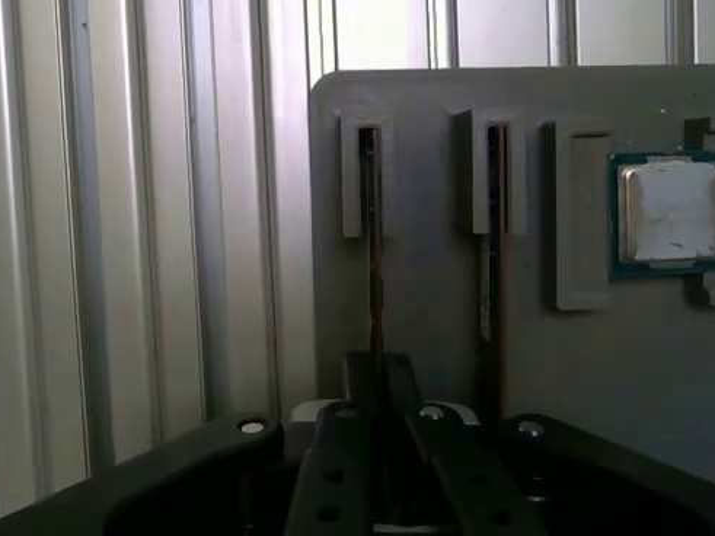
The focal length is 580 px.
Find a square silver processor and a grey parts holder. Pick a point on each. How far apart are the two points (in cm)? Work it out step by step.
Square silver processor: at (670, 214), depth: about 16.9 cm
Grey parts holder: at (676, 369), depth: about 18.3 cm
Gap across the image: about 5.1 cm
Depth gap = 18.3 - 16.9 = 1.4 cm
Total distance = sqrt(gap across the image^2 + depth gap^2) = sqrt(5.1^2 + 1.4^2) = 5.3 cm
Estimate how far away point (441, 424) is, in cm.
11.2
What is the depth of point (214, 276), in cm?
18.7
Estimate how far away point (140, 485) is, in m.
0.086
